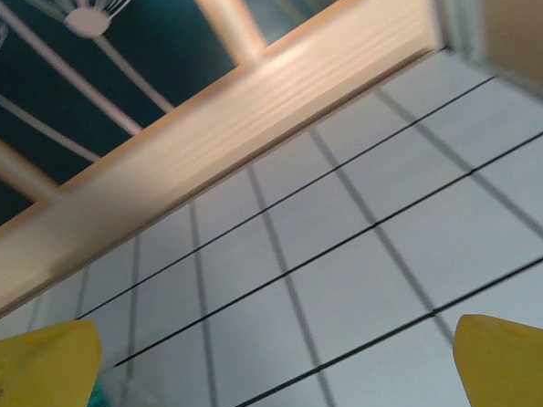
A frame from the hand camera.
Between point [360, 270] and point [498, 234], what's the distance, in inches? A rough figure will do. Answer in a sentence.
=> The segment joining point [360, 270] and point [498, 234] has a length of 4 inches.
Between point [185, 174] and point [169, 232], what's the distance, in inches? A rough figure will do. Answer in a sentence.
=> The segment joining point [185, 174] and point [169, 232] has a length of 4 inches.
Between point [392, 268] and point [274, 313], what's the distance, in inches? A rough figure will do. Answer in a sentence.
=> The segment joining point [392, 268] and point [274, 313] has a length of 5 inches.
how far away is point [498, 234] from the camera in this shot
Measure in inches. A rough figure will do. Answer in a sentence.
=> The distance between the lens and point [498, 234] is 11 inches.
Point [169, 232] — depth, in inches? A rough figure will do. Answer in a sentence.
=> The camera sees point [169, 232] at a depth of 20 inches.
